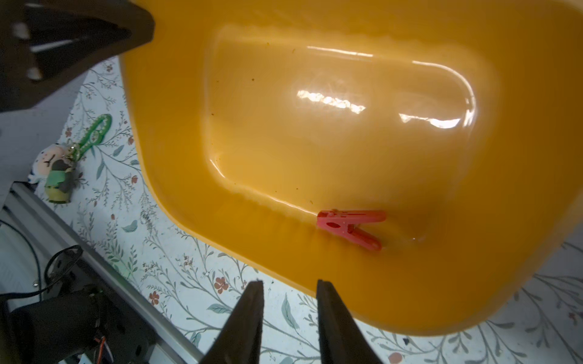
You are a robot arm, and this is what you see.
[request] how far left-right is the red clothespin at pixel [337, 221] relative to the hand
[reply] From here, 39 millimeters to the right.
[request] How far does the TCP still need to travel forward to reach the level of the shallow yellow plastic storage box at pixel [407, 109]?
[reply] 80 millimeters along the approach axis.
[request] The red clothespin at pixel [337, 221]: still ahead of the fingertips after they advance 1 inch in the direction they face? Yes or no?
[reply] yes
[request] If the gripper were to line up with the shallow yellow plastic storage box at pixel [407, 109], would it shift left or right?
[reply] Should be right.
